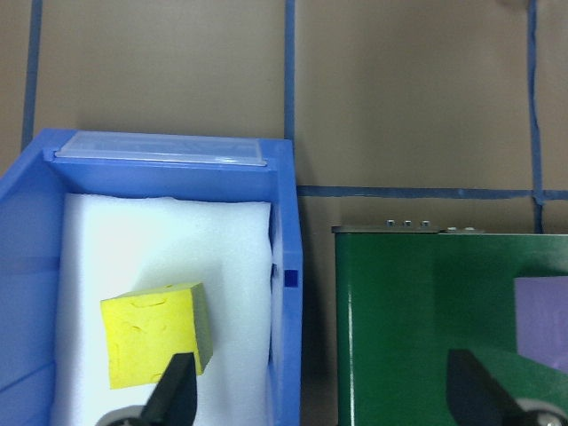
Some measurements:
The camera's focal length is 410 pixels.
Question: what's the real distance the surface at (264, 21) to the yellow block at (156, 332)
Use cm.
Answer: 29.8 cm

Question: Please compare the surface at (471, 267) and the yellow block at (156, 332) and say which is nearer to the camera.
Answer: The yellow block at (156, 332)

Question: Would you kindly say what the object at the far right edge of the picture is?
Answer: It is a purple block, only partly in view.

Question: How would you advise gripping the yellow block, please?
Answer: Grip it gently by two opposite sides and lift it straight up.

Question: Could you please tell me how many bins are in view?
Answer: Two bins

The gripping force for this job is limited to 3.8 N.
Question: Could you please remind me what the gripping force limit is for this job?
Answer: 3.8 N

